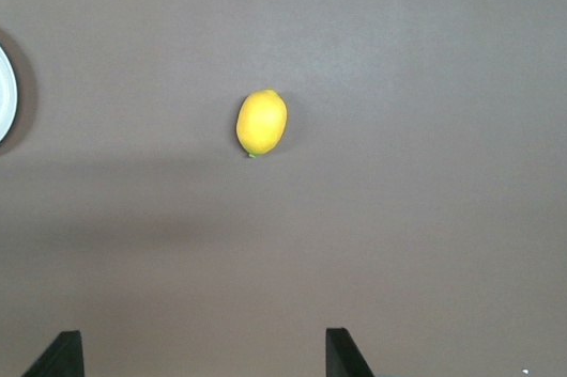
* **lens-to-yellow lemon near 262,119 distance (centimetres):** 52.0
* **grip width for the yellow lemon near 262,119 (centimetres):** 7.3
